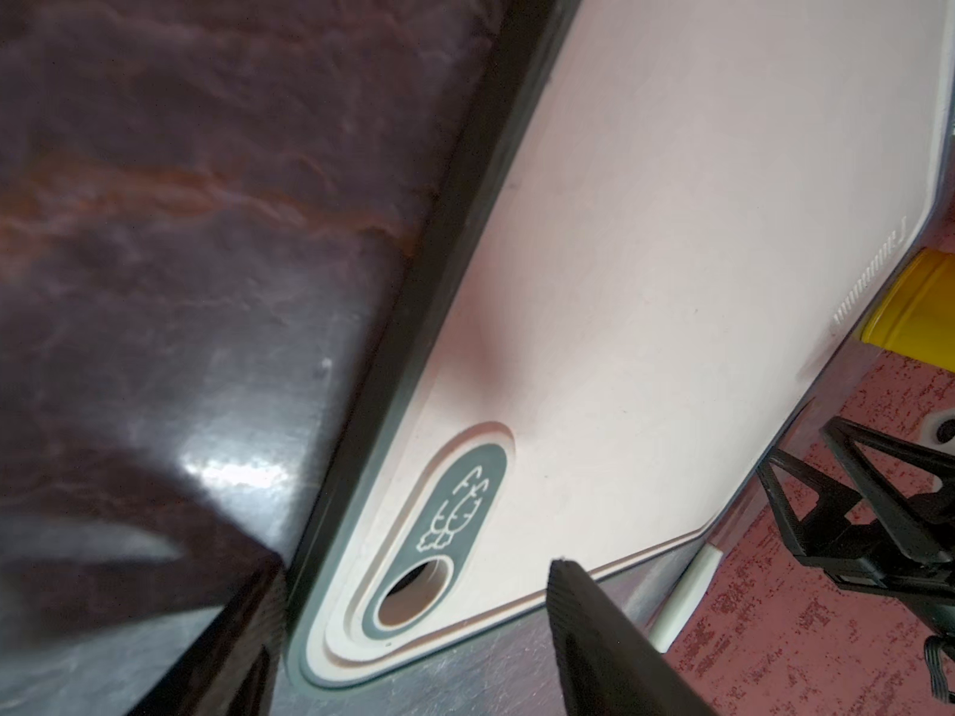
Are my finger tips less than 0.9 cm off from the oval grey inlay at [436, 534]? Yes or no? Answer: No
